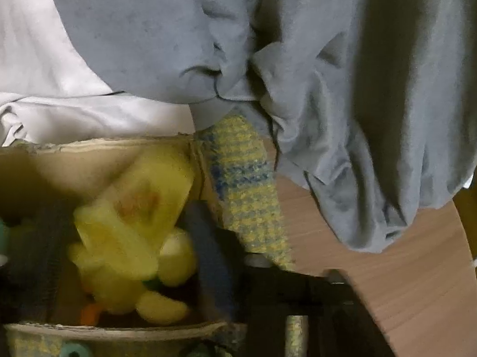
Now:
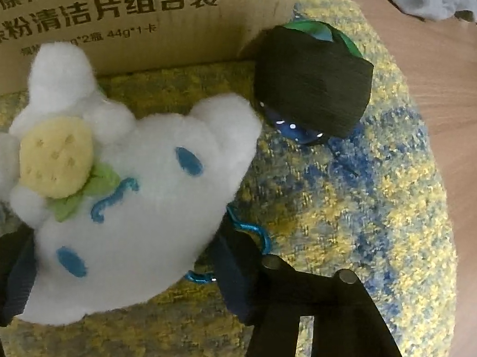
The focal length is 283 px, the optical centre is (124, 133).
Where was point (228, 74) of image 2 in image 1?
[163, 348]
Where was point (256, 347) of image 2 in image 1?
on the gripper
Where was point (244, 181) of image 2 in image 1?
out of view
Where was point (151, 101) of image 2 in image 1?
out of view
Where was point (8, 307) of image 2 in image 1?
on the gripper
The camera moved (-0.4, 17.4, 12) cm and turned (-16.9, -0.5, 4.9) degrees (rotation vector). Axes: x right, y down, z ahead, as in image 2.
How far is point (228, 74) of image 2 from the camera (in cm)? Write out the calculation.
Same point in image 1: (163, 348)
Lens distortion: too large to triangulate
Estimated depth ≈ 15.4 cm
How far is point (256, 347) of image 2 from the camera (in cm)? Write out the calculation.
Same point in image 1: it moves with the camera, so can't triangulate
Estimated depth ≈ 4.4 cm
